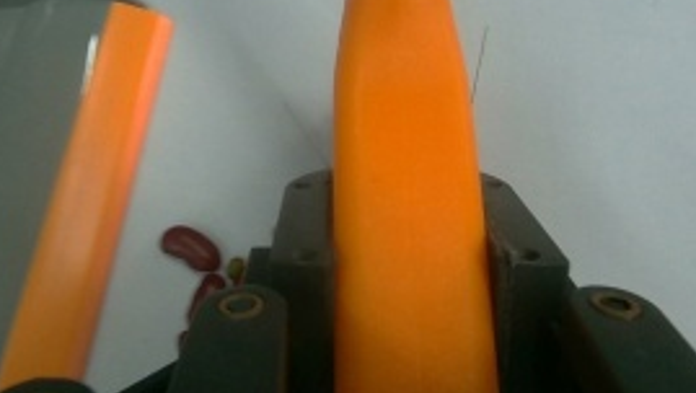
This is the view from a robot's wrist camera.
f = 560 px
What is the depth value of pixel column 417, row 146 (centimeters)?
Its depth is about 8.8 cm.
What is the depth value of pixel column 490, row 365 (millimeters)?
Roughly 77 mm.
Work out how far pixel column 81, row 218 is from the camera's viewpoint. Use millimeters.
Its depth is about 136 mm.
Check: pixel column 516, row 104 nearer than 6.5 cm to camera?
no
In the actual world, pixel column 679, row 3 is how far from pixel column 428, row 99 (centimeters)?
Around 13.5 cm.
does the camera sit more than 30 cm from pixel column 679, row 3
no
